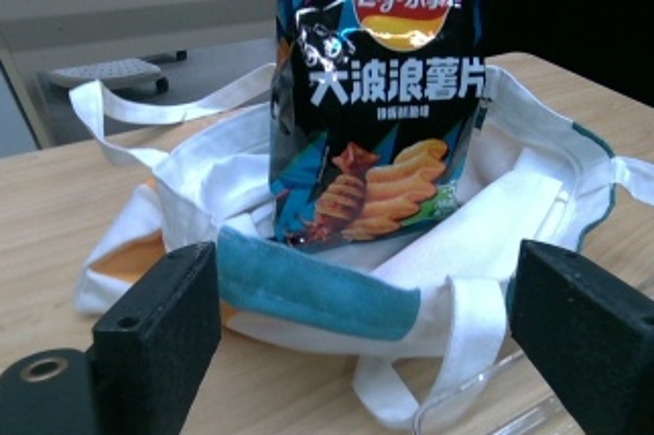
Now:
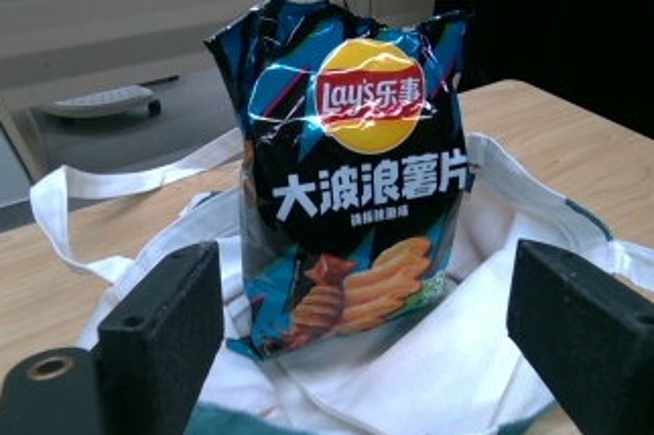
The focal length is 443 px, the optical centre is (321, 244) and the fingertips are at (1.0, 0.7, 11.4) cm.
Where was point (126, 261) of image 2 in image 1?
[162, 154]
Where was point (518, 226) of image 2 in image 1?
[525, 157]
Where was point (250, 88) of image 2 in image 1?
out of view
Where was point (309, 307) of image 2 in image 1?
[334, 197]
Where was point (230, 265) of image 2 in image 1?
[254, 180]
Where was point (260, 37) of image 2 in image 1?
out of view
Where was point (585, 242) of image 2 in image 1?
[589, 164]
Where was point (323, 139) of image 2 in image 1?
[358, 30]
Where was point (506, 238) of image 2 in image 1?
[514, 166]
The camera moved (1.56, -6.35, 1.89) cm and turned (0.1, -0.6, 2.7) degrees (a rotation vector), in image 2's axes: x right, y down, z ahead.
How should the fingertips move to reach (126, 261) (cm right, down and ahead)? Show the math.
Same point in image 1: (162, 154)
Lens distortion: small
With the camera's turn undone = (162, 154) rotated by (-0.1, 0.6, -2.7) degrees = (163, 163)
Parallax in y = 163 − 261 = -98 px
Pixels from centre = 163 − 244 = -81 px
Depth = (focal length × move down − pixels from centre × move ahead) / parallax = (443 × (-6.35) − (-81) × 1.89) / (-98) = (-2813.05 − (-153.09)) / (-98) = -2659.96 / (-98) = 27.1 cm
Right of the camera = (x − centre x) × depth / focal length = (126 − 321) × 27.1 / 443 = -11.9 cm
Down from the camera = (y − centre y) × depth / focal length = (261 − 244) × 27.1 / 443 = 1.0 cm
Offset = (right, down, depth) − fingertips = (-11.9, 1.0, 27.1) − (1.0, 0.7, 11.4) = (-12.9, 0.3, 15.7) cm
Between the fingers? no
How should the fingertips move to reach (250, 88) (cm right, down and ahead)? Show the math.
Same point in image 1: out of view, so can't triangulate
Depth by eye ≈ 21.2 cm
Right of the camera = (x − centre x) × depth / focal length = (250 − 321) × 21.2 / 443 = -3.4 cm
Down from the camera = (y − centre y) × depth / focal length = (88 − 244) × 21.2 / 443 = -7.5 cm
Offset = (right, down, depth) − fingertips = (-3.4, -7.5, 21.2) − (1.0, 0.7, 11.4) = (-4.4, -8.2, 9.8) cm
Between the fingers? no
